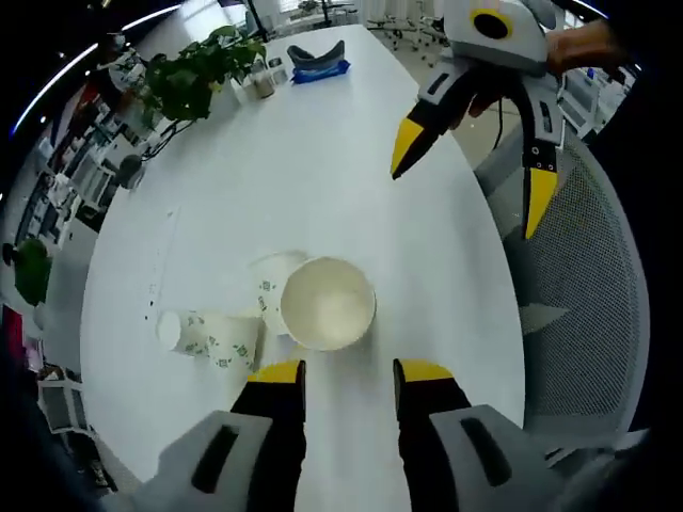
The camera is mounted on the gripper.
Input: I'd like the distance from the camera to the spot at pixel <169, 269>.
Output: Its depth is about 32.9 centimeters.
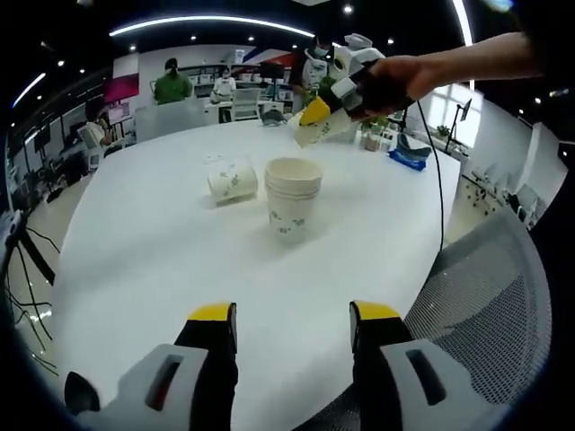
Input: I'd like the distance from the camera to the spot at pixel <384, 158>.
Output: Its depth is about 70.2 centimeters.
